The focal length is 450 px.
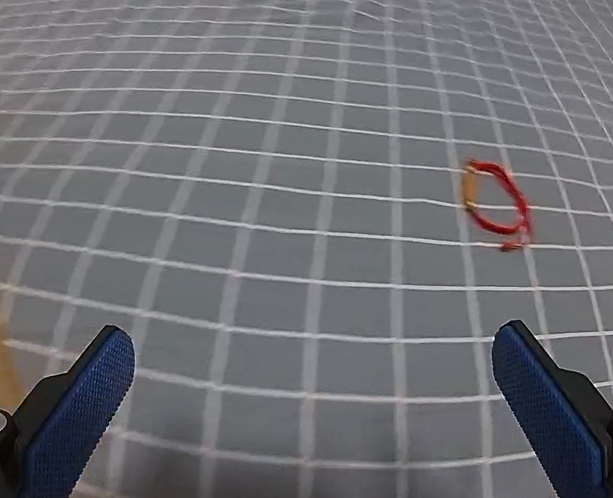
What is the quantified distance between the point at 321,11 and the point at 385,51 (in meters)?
0.110

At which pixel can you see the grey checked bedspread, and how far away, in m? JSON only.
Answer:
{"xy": [241, 37], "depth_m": 0.442}

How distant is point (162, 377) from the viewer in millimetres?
230

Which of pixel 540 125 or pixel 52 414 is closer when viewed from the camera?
pixel 52 414

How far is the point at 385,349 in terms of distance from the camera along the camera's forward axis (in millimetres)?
248

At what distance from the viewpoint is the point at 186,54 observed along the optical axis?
0.419 metres

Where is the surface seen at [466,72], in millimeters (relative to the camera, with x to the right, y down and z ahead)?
(172, -187, 431)

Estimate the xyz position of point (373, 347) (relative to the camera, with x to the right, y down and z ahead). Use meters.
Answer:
(0.038, 0.057, 0.249)

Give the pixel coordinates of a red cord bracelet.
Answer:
(495, 206)

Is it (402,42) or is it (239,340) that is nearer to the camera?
(239,340)

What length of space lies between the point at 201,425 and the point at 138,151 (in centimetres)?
21.6

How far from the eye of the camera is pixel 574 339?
0.829 feet

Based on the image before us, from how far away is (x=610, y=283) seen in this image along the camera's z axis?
0.278 metres

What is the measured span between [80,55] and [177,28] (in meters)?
0.117

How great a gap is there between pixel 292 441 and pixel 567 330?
0.188 metres

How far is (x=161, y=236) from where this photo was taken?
11.13 inches

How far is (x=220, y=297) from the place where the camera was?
0.858 ft

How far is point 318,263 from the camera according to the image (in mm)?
281

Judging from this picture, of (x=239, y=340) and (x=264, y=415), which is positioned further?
(x=239, y=340)
